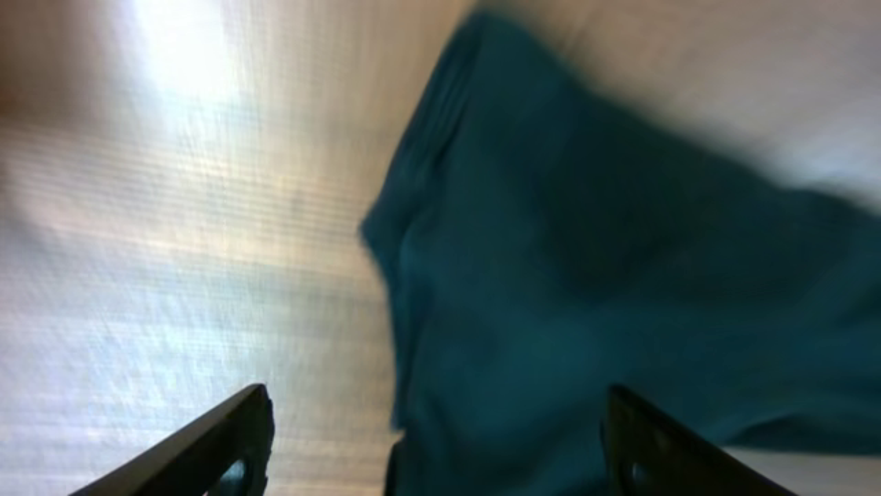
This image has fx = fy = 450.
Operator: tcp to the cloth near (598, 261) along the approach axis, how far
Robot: around 7.4 cm
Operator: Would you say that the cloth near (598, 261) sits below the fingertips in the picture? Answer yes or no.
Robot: no
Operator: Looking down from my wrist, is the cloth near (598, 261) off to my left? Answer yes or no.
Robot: no
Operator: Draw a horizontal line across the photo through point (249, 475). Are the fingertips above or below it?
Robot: above
